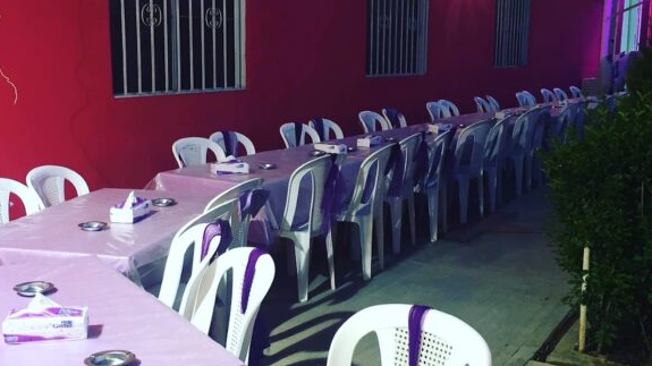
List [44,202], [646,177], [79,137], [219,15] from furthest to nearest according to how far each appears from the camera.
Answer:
1. [219,15]
2. [79,137]
3. [44,202]
4. [646,177]

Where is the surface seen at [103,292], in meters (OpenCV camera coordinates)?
(-0.65, 0.32, 2.18)

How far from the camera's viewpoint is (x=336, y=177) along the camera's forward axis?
4.24 metres

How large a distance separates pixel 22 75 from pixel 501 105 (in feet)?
26.6

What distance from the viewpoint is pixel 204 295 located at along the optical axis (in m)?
2.33

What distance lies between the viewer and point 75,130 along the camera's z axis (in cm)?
497

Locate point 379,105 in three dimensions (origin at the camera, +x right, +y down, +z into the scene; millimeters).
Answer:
(588, -851, 8262)

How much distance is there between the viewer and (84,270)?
2.40 meters

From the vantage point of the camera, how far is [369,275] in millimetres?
4490

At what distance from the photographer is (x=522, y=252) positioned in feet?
17.2

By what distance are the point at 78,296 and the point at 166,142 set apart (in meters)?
3.58

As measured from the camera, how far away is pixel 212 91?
603 centimetres

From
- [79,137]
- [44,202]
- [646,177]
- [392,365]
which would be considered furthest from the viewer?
[79,137]

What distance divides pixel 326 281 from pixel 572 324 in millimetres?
1431

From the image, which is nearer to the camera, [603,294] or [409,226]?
[603,294]

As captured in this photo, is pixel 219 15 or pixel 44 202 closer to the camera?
pixel 44 202

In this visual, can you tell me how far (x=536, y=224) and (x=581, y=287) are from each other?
9.37 feet

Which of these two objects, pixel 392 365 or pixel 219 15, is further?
pixel 219 15

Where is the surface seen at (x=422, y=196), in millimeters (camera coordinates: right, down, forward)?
(808, 114, 6273)

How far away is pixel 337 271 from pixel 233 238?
165 cm

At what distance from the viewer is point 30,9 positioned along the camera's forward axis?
15.0 ft

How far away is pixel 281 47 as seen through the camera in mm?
6705

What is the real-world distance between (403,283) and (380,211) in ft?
1.60
